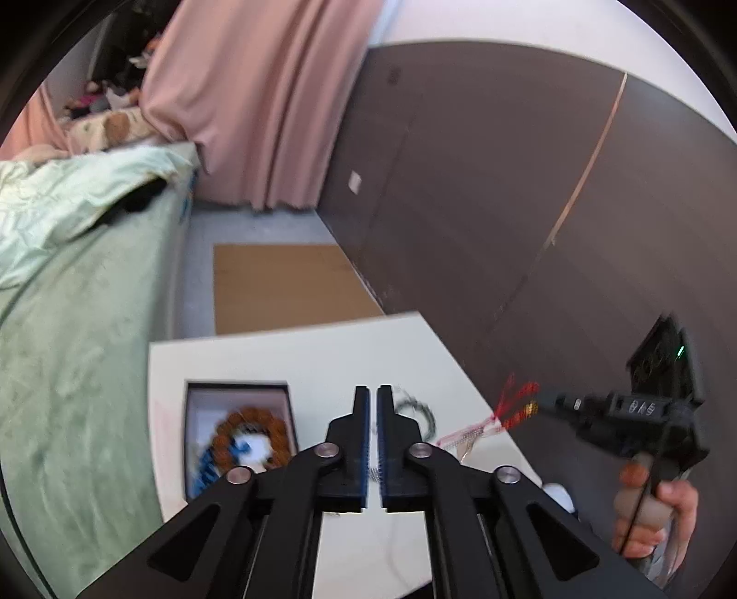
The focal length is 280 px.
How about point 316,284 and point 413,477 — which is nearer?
point 413,477

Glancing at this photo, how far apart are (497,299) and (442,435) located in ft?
1.75

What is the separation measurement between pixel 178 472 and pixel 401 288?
100.7 cm

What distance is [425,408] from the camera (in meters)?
0.37

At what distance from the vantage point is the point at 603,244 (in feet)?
1.54

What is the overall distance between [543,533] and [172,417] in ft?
1.08

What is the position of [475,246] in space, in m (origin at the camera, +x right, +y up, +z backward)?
(0.316, 0.225, -0.800)

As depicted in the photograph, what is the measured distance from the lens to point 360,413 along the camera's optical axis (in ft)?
0.33

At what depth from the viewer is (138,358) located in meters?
0.28

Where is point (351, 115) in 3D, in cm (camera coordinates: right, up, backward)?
(-11.0, 117.1, -131.5)

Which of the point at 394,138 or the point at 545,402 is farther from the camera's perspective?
the point at 394,138

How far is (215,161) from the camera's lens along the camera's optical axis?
46.57 inches

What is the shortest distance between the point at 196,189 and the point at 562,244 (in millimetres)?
1692

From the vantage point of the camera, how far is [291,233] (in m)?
1.51

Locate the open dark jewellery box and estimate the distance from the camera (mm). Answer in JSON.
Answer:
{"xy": [193, 414], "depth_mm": 231}

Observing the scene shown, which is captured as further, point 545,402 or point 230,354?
point 230,354

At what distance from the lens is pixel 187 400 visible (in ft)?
0.71

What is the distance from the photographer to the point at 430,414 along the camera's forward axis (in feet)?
1.19
